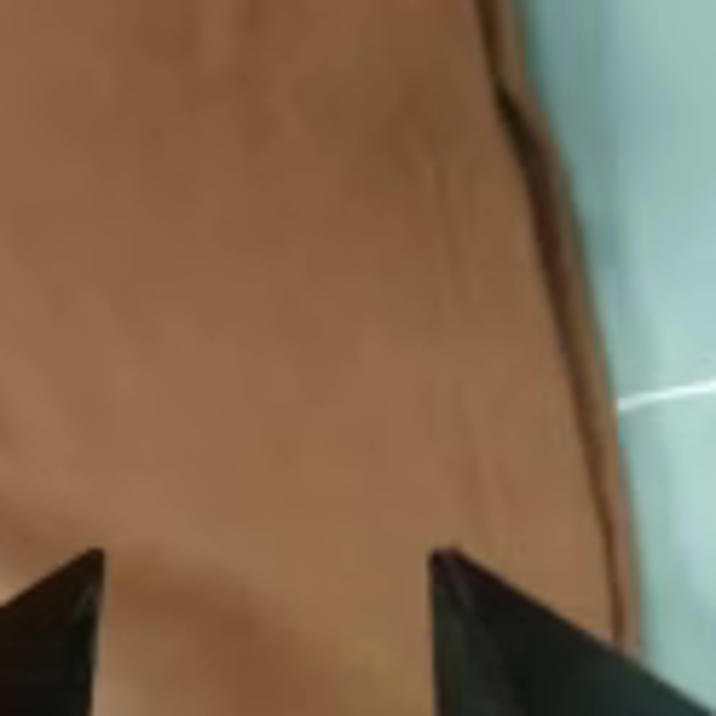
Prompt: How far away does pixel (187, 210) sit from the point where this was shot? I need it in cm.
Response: 25.4 centimetres

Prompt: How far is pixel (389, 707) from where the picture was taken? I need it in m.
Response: 0.274 metres

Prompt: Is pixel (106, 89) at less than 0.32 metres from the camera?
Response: yes

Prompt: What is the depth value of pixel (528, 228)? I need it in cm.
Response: 21.9 centimetres

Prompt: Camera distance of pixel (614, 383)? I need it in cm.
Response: 22.4 centimetres

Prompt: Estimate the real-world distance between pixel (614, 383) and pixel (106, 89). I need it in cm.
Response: 11.1 centimetres

